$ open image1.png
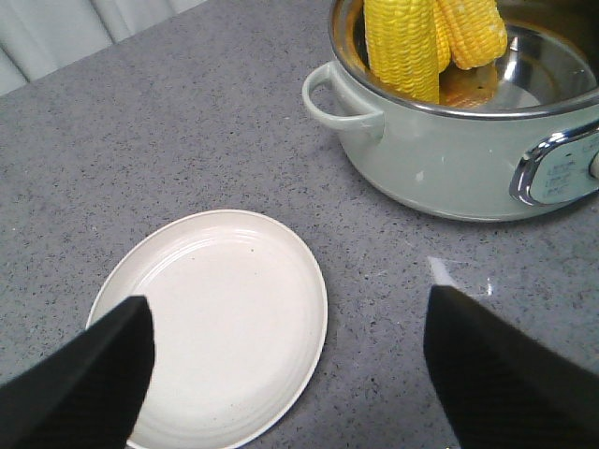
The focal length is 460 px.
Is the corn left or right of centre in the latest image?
Right.

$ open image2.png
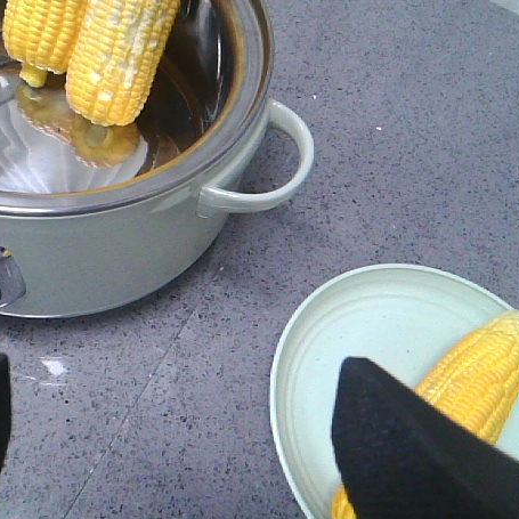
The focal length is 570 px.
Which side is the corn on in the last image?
Left.

